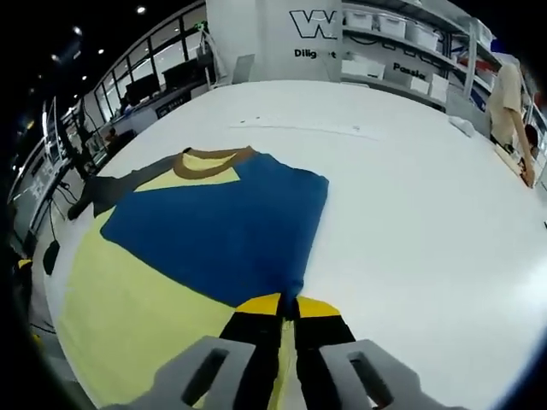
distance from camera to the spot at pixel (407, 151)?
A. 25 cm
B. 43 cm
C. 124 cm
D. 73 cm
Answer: A.
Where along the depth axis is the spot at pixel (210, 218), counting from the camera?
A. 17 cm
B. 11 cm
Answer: A.
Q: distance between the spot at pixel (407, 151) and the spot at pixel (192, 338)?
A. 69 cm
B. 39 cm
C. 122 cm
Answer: B.
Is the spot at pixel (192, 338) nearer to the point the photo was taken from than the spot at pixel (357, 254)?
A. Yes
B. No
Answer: A.
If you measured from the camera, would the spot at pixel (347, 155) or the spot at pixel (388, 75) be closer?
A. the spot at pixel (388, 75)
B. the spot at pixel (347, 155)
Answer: B.
